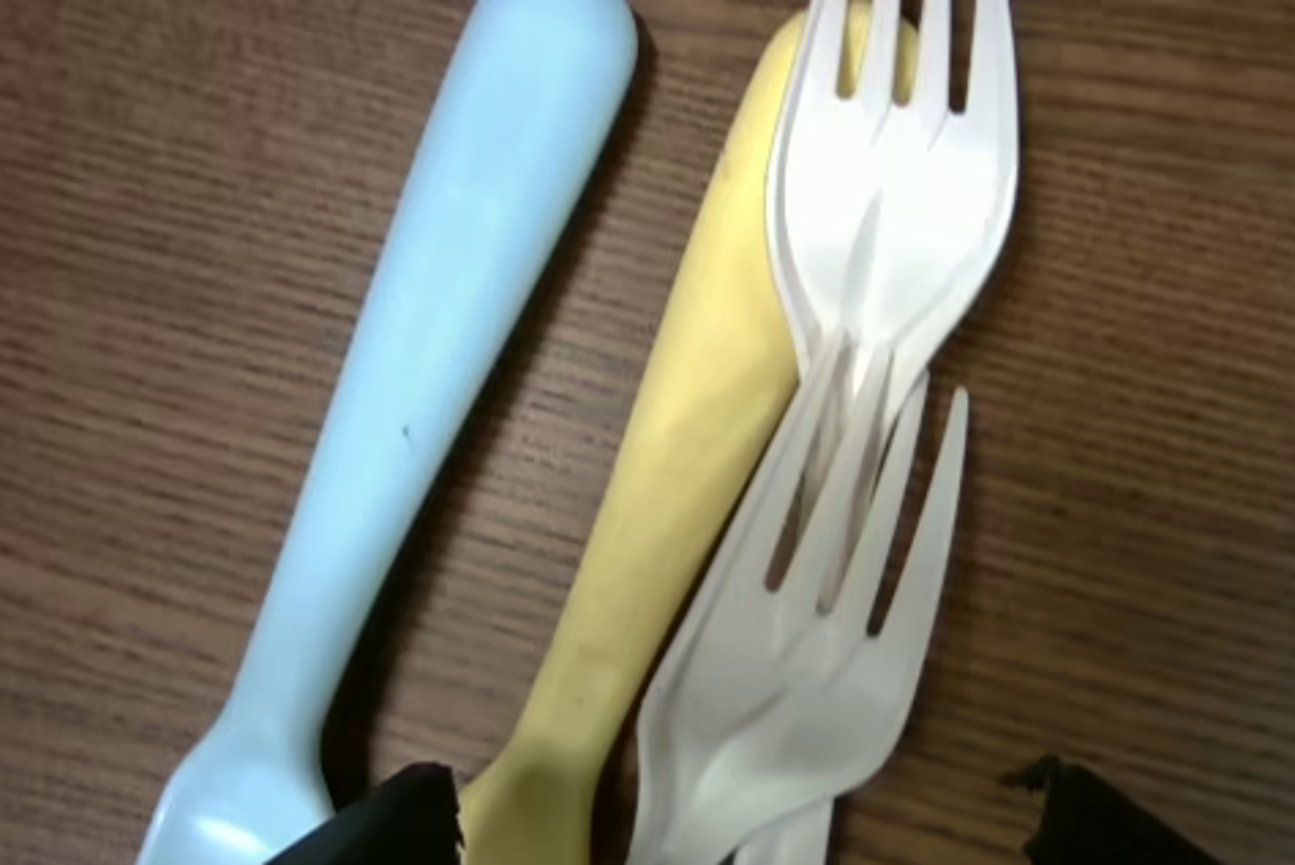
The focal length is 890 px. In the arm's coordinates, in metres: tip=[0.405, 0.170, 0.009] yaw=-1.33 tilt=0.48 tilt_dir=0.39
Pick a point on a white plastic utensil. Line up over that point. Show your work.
White plastic utensil: at (781, 697)
Spot straight below the gripper: (754, 770)
Error right in the image ~ 0.003 m
Error up in the image ~ 0.009 m
Image right, in the arm's axes = (cos(yaw), sin(yaw)) = (cos(-1.33), sin(-1.33)) = (0.238, -0.971)
Image up, in the arm's axes = (-sin(yaw), cos(yaw)) = (0.971, 0.238)
Move = error right * image right + error up * image up = 0.003 * (0.238, -0.971) + 0.009 * (0.971, 0.238) = (0.009, -0.001) m
New position = tip + move = (0.405, 0.170) + (0.009, -0.001) = (0.414, 0.169) m
Distance to move = sqrt(0.009**2 + (-0.001)**2) = 0.009 m
Lined up to begin with (within 0.02 m)? 0.009 < 0.02, so yes
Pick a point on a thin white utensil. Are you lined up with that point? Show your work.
Thin white utensil: at (895, 176)
Spot straight below the gripper: (754, 770)
Error right in the image ~ 0.016 m
Error up in the image ~ 0.070 m
Image right, in the arm's axes = (cos(yaw), sin(yaw)) = (cos(-1.33), sin(-1.33)) = (0.238, -0.971)
Image up, in the arm's axes = (-sin(yaw), cos(yaw)) = (0.971, 0.238)
Move = error right * image right + error up * image up = 0.016 * (0.238, -0.971) + 0.070 * (0.971, 0.238) = (0.072, 0.001) m
New position = tip + move = (0.405, 0.170) + (0.072, 0.001) = (0.477, 0.171) m
Distance to move = sqrt(0.072**2 + 0.001**2) = 0.072 m
Lined up (within 0.02 m)? 0.072 >= 0.02, so no
